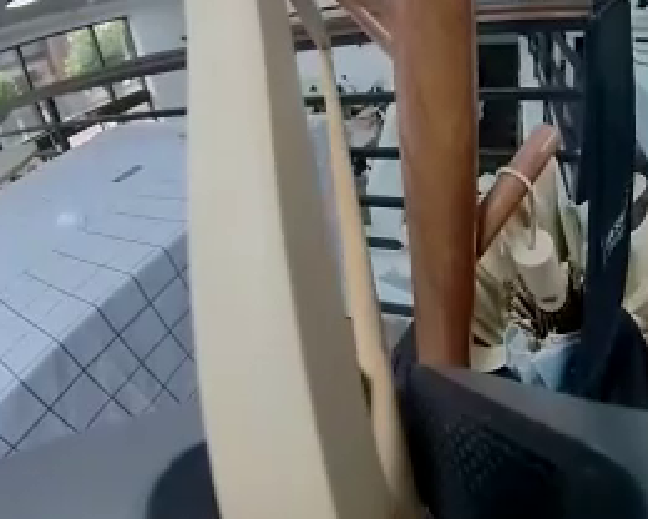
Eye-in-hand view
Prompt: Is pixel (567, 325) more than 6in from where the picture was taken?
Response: yes

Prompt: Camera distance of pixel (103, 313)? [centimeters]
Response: Approximately 49.2cm.

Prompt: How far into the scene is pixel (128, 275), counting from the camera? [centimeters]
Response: Estimated at 53.2cm.

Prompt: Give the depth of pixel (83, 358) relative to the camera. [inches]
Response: 18.4in, roughly.

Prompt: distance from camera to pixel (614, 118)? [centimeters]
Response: Estimated at 10.3cm.

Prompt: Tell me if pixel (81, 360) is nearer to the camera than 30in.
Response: yes

